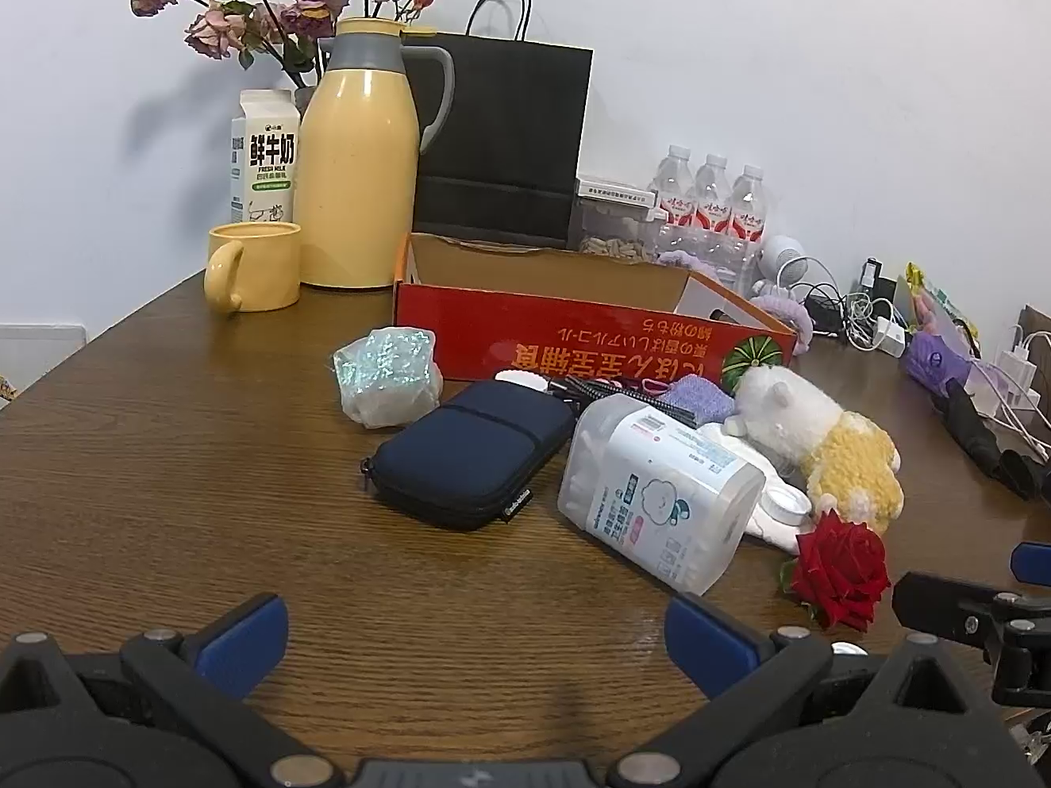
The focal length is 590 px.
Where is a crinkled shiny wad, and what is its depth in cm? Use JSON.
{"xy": [388, 378], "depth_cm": 33.1}
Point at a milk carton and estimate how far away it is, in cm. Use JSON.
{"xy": [263, 157], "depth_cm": 63.0}
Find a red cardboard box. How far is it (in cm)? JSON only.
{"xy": [592, 340], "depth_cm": 42.5}
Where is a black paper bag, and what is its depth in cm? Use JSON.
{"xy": [500, 144], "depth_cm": 69.1}
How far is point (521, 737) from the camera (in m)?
0.185
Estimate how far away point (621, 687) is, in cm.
20.8
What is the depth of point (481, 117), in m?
0.676
